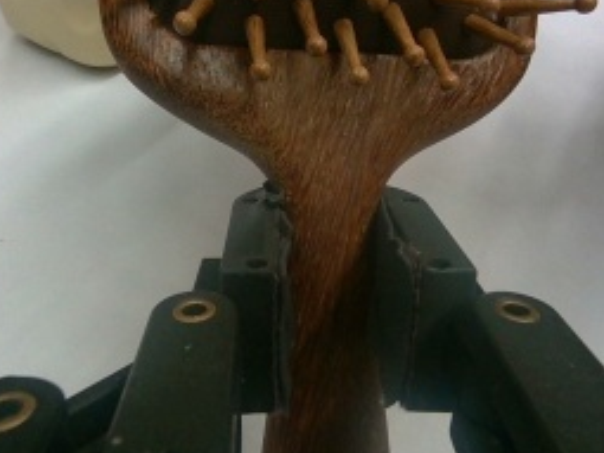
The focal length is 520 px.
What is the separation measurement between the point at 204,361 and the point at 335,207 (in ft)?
0.134

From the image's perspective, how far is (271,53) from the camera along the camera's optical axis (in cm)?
9.0

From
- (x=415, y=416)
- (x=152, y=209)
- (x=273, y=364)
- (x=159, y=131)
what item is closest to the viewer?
(x=273, y=364)

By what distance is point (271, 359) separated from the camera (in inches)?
3.02

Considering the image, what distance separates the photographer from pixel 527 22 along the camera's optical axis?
9.4 cm

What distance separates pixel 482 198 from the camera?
0.720 feet

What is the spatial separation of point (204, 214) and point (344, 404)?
0.125 meters

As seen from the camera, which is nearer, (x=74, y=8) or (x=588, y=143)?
(x=74, y=8)

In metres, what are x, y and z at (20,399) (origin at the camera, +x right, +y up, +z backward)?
(-0.033, -0.020, -0.058)

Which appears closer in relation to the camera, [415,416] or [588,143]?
[415,416]

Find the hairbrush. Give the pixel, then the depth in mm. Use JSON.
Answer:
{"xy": [325, 143], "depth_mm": 92}

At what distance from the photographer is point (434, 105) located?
9.3cm

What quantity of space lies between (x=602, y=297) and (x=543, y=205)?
4.5cm

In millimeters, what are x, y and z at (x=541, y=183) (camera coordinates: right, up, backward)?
(104, 19, -228)

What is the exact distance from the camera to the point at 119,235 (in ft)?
0.629

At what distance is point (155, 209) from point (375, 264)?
131 mm

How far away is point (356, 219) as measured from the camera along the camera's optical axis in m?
0.093

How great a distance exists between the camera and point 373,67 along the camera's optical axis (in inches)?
3.59
